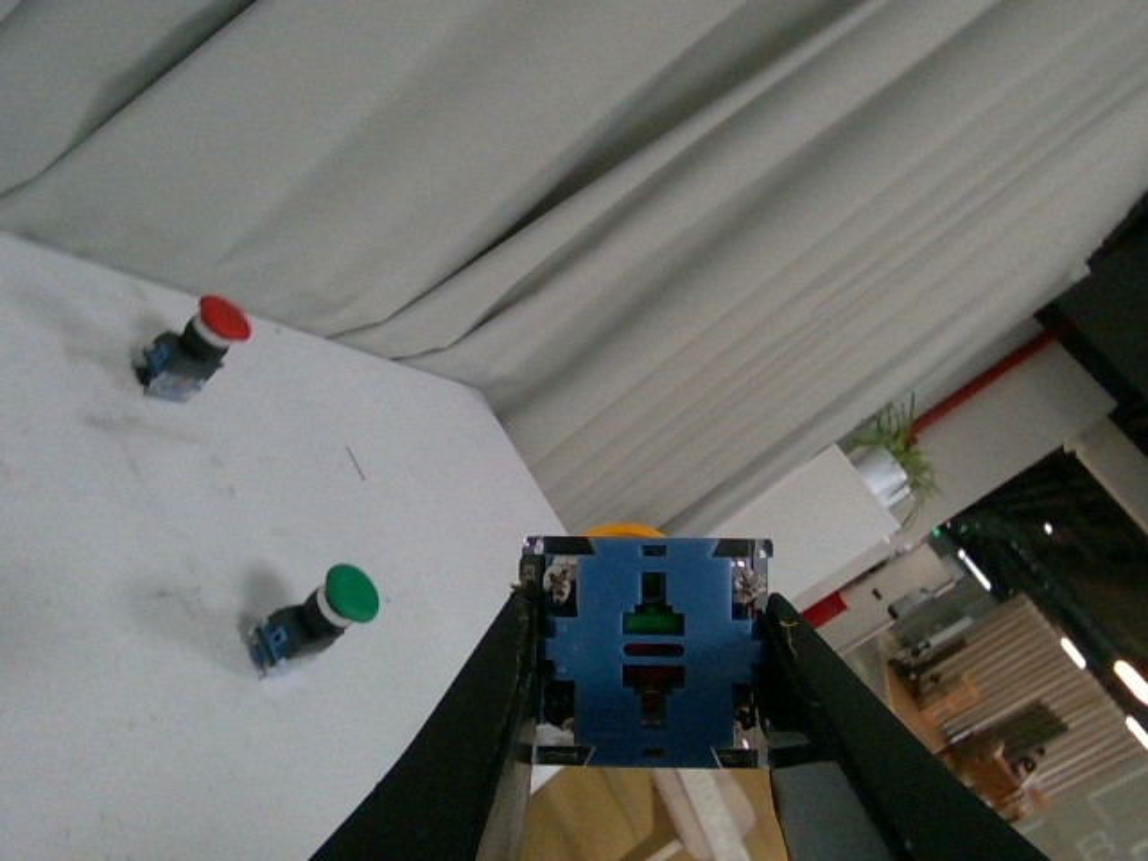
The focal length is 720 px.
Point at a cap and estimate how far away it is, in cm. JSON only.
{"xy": [352, 596], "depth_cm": 40.2}
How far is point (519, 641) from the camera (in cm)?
8.3
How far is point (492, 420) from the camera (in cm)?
97.0
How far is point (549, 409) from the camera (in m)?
1.035
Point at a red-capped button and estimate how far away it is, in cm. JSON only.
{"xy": [221, 314], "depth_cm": 47.4}
